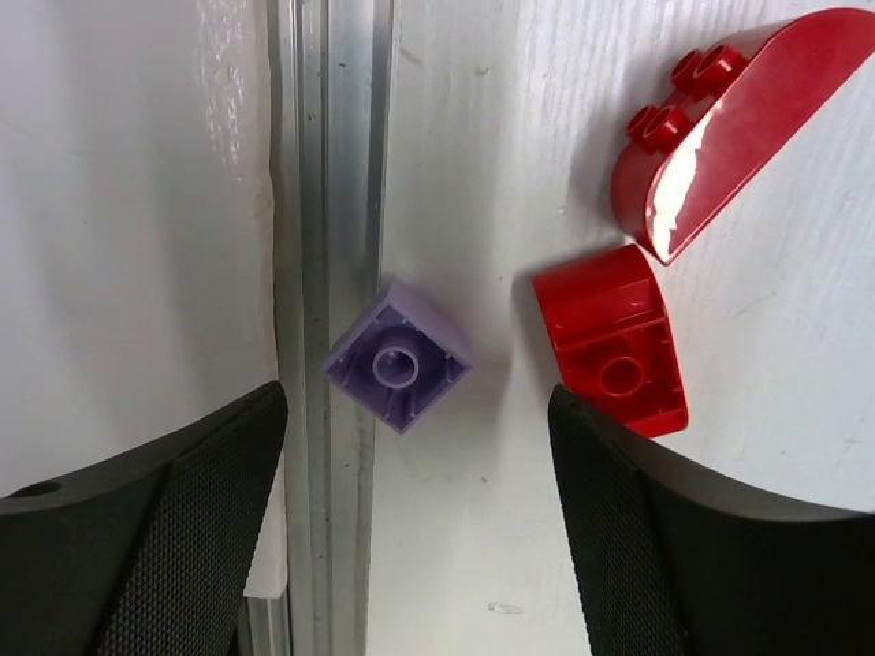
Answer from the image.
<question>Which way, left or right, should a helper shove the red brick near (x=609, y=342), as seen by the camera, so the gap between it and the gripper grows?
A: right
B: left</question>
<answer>A</answer>
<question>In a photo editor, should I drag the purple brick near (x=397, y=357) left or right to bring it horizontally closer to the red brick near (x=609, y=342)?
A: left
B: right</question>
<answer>B</answer>
